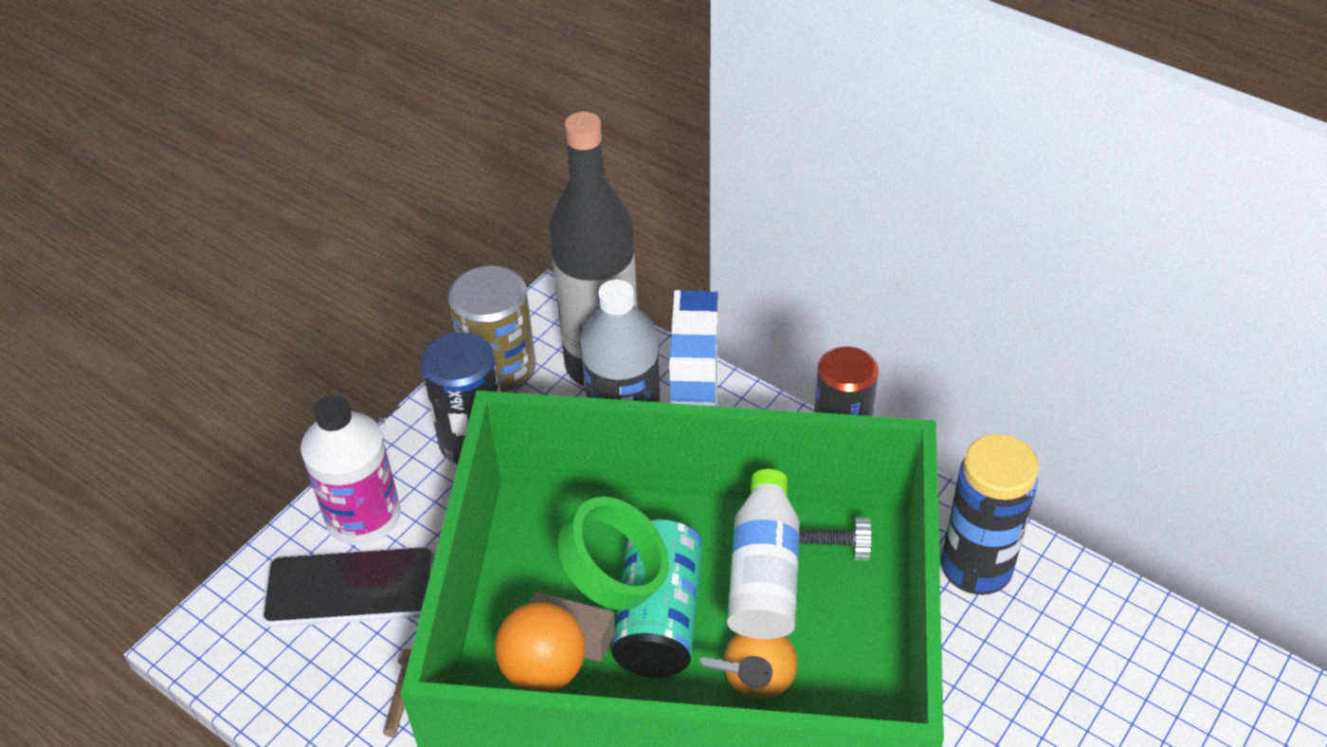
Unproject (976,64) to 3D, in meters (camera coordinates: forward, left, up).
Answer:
(1.449, -0.311, 0.306)

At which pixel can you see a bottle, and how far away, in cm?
(764, 560), 115.7 cm

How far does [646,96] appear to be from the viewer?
121.38 inches

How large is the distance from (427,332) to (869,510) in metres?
1.459

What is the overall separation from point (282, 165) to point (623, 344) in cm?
187.5

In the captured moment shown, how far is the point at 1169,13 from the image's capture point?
323.6cm

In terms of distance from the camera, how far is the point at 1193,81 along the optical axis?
1.326 meters

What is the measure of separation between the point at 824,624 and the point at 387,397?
143.6 centimetres

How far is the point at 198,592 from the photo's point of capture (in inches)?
50.92

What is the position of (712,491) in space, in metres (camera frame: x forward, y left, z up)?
(1.340, -0.045, -0.108)

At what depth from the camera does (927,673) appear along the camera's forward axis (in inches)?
42.83

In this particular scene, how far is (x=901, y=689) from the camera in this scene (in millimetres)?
1210

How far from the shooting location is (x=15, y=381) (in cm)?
258.3

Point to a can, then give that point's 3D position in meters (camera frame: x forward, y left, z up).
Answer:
[497, 319], at (1.361, 0.155, 0.050)

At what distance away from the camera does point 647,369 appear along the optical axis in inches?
51.46

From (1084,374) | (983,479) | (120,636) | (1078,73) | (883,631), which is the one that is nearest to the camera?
(983,479)

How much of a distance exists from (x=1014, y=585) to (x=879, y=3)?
59.9 centimetres

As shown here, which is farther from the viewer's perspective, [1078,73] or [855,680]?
[1078,73]

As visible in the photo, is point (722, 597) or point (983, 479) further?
point (722, 597)
